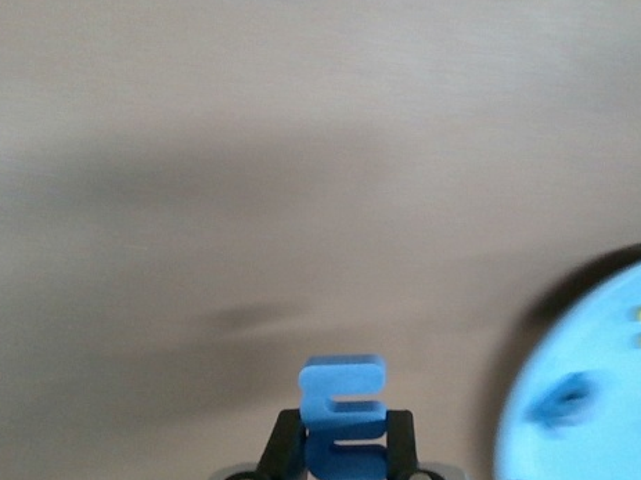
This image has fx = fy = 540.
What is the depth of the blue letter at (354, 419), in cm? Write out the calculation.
True size ≈ 2.4 cm
Edge pixels: (301, 419), (386, 419)
Apparent size = 386 - 301 = 85 px
Depth = focal length · true size / apparent size = 540 · 2.4 / 85 = 15.2 cm
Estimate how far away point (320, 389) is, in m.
0.145
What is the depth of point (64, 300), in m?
0.230
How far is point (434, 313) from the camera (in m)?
0.252
